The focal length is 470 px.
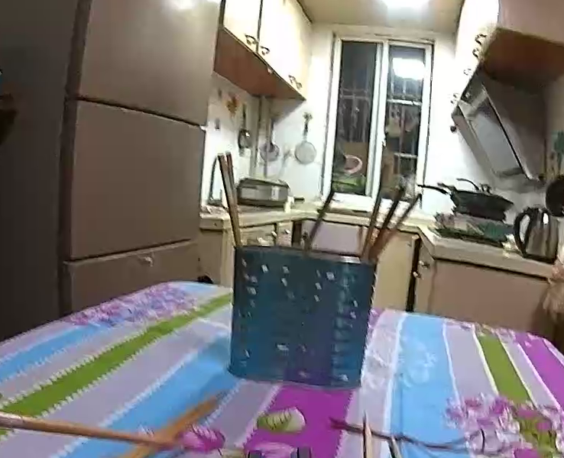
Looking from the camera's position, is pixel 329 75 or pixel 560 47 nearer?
pixel 560 47

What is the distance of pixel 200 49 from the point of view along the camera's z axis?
1.348 metres

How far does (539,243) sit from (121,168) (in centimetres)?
153.3

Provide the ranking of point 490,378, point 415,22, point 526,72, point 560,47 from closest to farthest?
1. point 490,378
2. point 560,47
3. point 526,72
4. point 415,22

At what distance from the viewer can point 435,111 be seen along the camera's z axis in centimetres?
352.6

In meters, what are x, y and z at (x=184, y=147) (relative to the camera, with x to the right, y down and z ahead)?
(-0.277, -0.243, 1.337)

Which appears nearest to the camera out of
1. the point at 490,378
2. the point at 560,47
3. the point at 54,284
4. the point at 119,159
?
the point at 490,378

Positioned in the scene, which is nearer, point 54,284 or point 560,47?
point 54,284

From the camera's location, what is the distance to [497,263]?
1.611 m

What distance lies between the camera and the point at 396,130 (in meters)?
3.682

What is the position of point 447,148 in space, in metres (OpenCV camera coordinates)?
(1.265, -0.670, 3.480)

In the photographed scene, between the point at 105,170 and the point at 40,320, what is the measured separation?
1.237 ft

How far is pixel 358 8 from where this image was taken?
126.82 inches

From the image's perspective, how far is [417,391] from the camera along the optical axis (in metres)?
0.482

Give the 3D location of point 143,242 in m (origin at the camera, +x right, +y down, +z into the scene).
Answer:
(-0.358, 0.026, 1.190)

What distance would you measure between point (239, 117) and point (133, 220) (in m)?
2.399

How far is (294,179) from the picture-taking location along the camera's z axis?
3.727 m

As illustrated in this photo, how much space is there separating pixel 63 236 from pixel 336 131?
308.7cm

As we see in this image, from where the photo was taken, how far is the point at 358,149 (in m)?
3.767

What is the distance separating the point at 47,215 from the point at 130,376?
640mm

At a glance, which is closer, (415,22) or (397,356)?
(397,356)

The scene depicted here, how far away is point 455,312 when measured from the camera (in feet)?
5.467

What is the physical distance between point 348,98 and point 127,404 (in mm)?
3621
